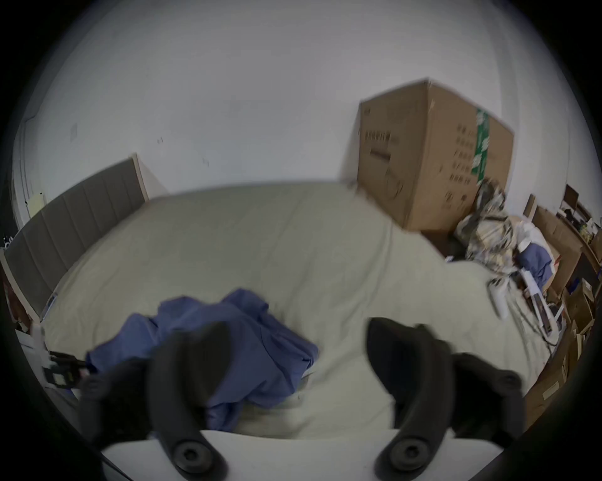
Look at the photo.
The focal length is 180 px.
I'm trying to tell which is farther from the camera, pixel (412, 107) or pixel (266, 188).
Pixel (266, 188)
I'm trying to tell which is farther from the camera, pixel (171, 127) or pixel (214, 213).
Pixel (171, 127)
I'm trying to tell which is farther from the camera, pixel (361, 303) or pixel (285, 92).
Pixel (285, 92)
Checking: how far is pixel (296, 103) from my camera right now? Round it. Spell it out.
Seventy-seven centimetres
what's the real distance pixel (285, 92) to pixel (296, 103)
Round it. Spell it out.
Nine centimetres
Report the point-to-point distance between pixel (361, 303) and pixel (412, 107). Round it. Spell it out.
Fifty-four centimetres
